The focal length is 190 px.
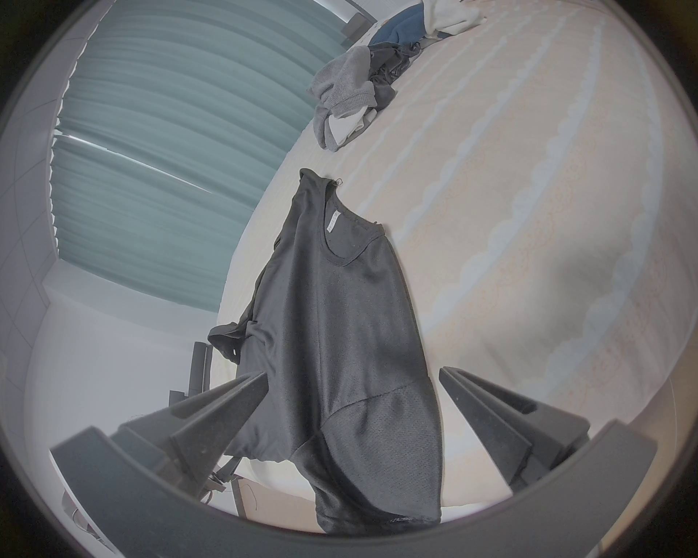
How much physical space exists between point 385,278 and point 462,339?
7.8 cm

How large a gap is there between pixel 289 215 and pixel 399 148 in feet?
0.759

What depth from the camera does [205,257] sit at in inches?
65.67

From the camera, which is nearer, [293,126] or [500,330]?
[500,330]

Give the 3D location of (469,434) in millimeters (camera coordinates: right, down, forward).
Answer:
(71, 91, 78)

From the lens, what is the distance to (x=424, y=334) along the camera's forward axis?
0.402 feet

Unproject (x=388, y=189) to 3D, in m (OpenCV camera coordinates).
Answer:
(0.045, -0.100, 0.195)

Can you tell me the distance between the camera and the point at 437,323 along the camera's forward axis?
0.387 ft

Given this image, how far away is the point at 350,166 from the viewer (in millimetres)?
280

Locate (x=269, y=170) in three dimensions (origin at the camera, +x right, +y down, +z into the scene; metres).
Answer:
(-0.641, -0.886, 1.333)

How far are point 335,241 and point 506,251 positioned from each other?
0.188 m

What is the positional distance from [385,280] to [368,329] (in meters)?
0.044

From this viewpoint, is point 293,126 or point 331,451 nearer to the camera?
point 331,451

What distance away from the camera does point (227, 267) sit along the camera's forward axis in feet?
6.066

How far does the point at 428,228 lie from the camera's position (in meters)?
0.144

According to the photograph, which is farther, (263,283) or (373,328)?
(263,283)

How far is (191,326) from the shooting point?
1.925 m

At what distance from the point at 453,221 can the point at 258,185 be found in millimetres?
1688

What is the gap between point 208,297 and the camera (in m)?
2.044

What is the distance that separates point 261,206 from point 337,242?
94.9cm

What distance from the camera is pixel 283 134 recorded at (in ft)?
3.842

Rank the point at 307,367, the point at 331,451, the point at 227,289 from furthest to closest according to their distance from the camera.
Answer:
the point at 227,289 > the point at 307,367 > the point at 331,451

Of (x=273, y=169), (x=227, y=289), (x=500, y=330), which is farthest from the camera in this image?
(x=273, y=169)
